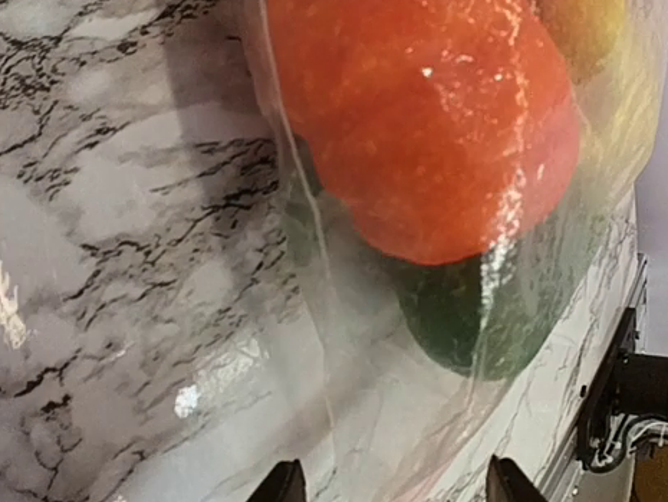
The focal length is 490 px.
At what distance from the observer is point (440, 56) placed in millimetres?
73

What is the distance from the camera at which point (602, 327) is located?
0.389 meters

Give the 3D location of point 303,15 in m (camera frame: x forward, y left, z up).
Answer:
(0.080, 0.006, 0.042)

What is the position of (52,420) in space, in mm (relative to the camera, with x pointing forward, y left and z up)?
(87, 60, -36)

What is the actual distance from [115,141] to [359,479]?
12.3cm

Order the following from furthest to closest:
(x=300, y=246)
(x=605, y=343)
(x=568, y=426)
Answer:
(x=605, y=343), (x=568, y=426), (x=300, y=246)

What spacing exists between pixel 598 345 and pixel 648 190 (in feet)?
0.817

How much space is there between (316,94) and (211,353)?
0.222ft

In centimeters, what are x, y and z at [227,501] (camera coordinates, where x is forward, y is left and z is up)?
(11.8, 3.0, -6.7)

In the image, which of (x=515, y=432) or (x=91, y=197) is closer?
(x=91, y=197)

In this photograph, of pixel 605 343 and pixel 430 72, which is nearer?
pixel 430 72

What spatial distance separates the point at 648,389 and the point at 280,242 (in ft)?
1.337

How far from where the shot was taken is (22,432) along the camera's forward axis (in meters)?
0.082

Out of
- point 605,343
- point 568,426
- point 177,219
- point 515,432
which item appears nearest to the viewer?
point 177,219

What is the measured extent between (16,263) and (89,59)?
4.4 cm

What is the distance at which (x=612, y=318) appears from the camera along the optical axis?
1.362ft

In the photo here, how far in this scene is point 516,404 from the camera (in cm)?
25.1

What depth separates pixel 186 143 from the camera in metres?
0.108

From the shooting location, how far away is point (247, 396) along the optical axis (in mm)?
123

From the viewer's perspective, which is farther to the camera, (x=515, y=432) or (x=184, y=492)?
(x=515, y=432)

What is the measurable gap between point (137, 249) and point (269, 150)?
44 mm

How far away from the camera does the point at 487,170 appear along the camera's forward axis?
0.258 ft

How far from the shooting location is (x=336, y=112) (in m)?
0.082
